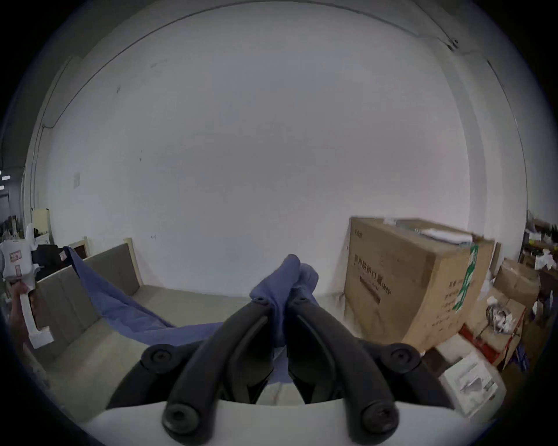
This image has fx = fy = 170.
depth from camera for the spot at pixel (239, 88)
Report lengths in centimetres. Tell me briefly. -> I'd estimate 76.6 cm.
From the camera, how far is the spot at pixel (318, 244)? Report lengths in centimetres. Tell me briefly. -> 92.3 cm or so.
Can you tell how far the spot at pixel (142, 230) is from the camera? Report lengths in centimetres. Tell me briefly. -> It's roughly 92.8 cm from the lens.
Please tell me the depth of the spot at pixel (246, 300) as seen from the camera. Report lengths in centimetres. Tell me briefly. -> Maybe 91.8 cm.
